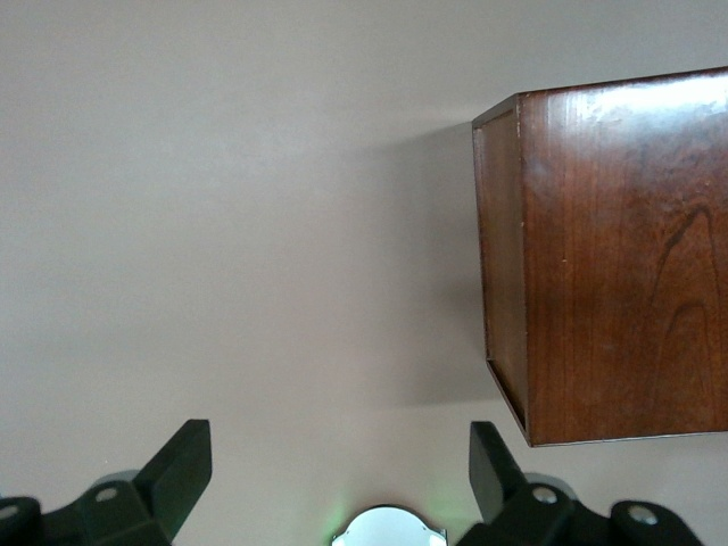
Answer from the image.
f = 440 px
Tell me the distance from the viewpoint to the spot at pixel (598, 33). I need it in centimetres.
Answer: 55.1cm
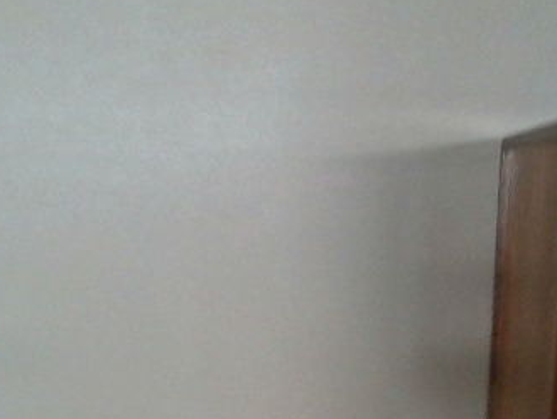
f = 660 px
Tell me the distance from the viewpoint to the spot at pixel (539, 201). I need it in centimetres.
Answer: 45.2cm
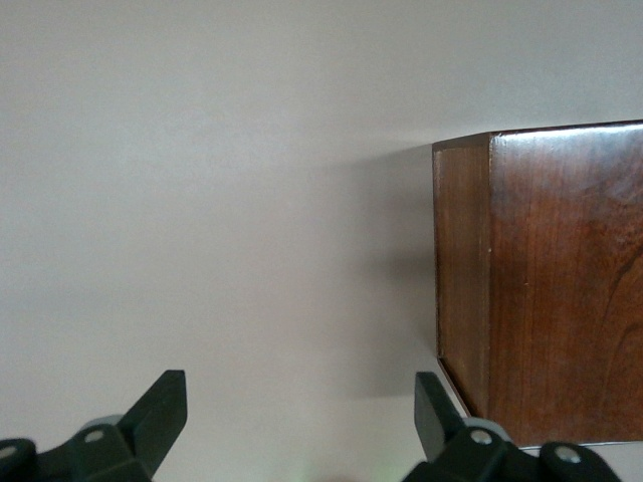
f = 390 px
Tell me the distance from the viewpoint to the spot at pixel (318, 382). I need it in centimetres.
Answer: 64.9cm
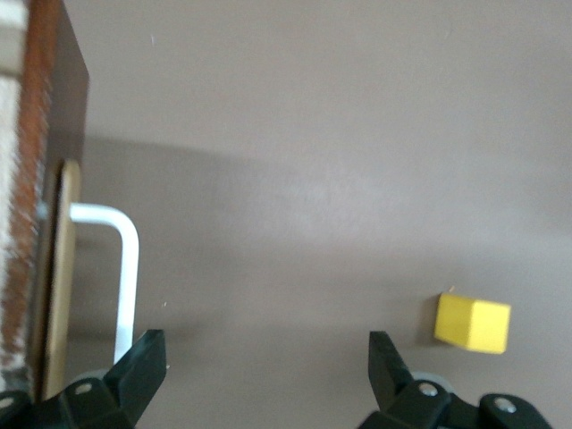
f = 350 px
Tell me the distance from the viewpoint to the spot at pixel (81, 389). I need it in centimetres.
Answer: 10.3cm
